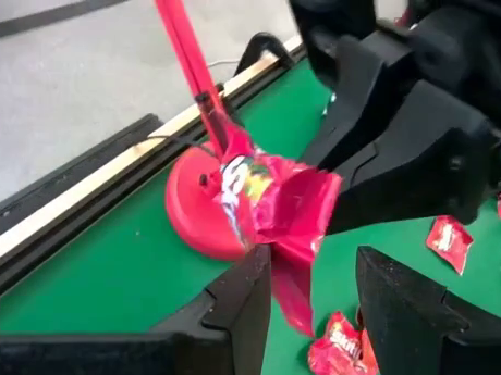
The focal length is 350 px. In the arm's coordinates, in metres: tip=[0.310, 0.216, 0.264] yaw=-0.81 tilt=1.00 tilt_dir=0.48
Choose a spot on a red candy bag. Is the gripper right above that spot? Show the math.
Red candy bag: at (278, 195)
Spot straight below the gripper: (311, 264)
Error right in the picture ≈ -0.013 m
Error up in the picture ≈ 0.019 m
Picture right, in the arm's axes = (cos(yaw), sin(yaw)) = (cos(-0.81), sin(-0.81)) = (0.689, -0.724)
Picture up, in the arm's axes = (-sin(yaw), cos(yaw)) = (0.724, 0.689)
Move = error right · picture right + error up · picture up = -0.013 · (0.689, -0.724) + 0.019 · (0.724, 0.689) = (0.005, 0.023) m
Goal = tip + move = (0.310, 0.216) + (0.005, 0.023) = (0.315, 0.239) m
Length of the move = √(0.005² + 0.023²) = 0.024 m
Lined up (within 0.02 m)? 0.024 ≥ 0.02, so no
